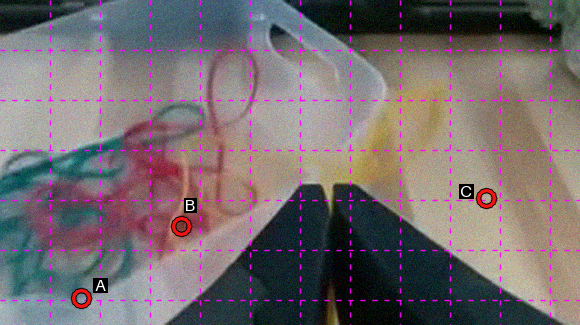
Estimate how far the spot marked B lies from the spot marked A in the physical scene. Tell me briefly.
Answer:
5.8cm
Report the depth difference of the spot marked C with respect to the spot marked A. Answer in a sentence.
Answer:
That's about 5.6cm.
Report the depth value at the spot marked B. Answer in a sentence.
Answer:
It's 31.9cm away.
